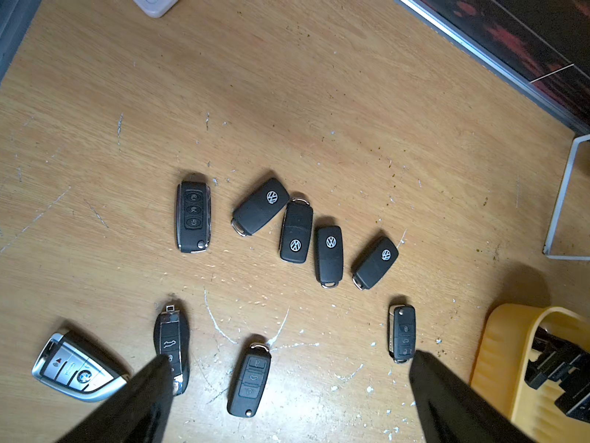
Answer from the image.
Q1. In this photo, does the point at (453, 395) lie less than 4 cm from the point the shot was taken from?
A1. Nope

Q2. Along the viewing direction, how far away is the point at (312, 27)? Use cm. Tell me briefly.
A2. The estimated depth of the point at (312, 27) from the camera is 31.5 cm.

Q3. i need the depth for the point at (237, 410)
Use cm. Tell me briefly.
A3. From the lens, the point at (237, 410) is about 25.2 cm away.

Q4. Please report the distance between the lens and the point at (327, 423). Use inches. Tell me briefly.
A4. Seen from the camera, the point at (327, 423) lies at a depth of 11.7 in.

